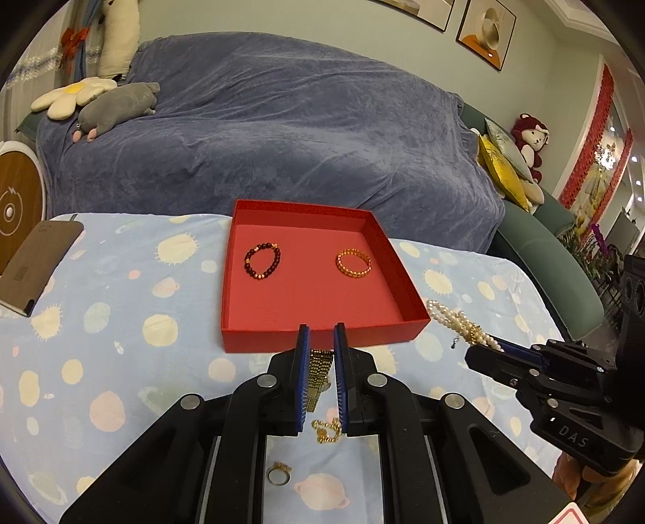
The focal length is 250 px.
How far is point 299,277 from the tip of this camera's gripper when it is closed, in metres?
0.23

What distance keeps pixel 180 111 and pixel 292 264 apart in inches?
42.07

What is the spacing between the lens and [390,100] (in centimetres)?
108.4

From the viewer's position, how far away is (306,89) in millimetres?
943

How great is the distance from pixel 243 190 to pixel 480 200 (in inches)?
41.12

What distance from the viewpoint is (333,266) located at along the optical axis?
0.39 meters

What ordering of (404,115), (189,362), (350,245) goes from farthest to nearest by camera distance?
(404,115), (350,245), (189,362)

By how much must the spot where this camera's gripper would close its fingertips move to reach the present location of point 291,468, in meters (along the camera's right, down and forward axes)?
(-0.030, 0.146, 0.045)

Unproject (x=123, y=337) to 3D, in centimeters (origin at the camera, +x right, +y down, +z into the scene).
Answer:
(-23.0, 7.6, 21.0)

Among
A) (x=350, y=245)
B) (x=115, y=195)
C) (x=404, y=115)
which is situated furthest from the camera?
(x=404, y=115)

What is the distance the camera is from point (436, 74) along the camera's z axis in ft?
3.84

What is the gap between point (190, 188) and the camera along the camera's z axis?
0.72m

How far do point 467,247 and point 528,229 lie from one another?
390 mm

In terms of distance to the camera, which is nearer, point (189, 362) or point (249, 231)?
point (189, 362)

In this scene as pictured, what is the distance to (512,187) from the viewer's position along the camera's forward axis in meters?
1.10

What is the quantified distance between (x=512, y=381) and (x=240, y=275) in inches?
12.66

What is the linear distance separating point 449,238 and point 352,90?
862mm

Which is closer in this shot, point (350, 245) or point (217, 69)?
point (350, 245)

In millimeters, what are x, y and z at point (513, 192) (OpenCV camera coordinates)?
(1120, -465, 1109)

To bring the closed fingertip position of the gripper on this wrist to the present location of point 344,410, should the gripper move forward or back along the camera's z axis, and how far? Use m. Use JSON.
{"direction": "back", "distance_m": 0.062}

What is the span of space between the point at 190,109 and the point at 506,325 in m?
1.38

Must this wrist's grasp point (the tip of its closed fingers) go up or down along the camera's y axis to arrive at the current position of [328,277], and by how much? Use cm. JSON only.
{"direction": "up", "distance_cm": 2.6}

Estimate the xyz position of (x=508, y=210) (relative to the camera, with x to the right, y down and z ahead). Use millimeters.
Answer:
(1012, -332, 1066)

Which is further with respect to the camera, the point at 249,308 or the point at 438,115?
the point at 438,115

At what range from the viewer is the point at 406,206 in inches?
35.71

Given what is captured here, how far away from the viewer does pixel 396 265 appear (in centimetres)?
36.0

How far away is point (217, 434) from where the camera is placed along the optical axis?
63mm
